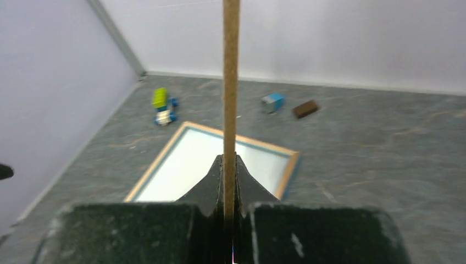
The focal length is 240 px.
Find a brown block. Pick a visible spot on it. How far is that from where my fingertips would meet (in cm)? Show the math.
Where the fingertips would meet: pixel (229, 159), depth ≈ 15.0 cm
Brown block: pixel (303, 110), depth ≈ 59.6 cm
Ahead = object depth − fingertip depth = 59.6 − 15.0 = 44.6 cm
Right of the fingertips ≈ 18.2 cm
Down from the fingertips ≈ -7.3 cm
Distance = √(ahead² + right² + down²) = √(44.6² + 18.2² + (-7.3)²) = 48.7 cm
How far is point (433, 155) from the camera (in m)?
0.459
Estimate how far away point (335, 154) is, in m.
0.514
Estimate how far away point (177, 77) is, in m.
0.873
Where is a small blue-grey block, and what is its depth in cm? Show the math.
Pixel: (272, 101)
Edges: (262, 107), (283, 98)
Size in pixels = √((283 − 262)² + (107 − 98)²) = 23 px
True size ≈ 5.9 cm
Depth = focal length × true size / size in pixels = 240 × 5.9 / 23 = 61.6 cm
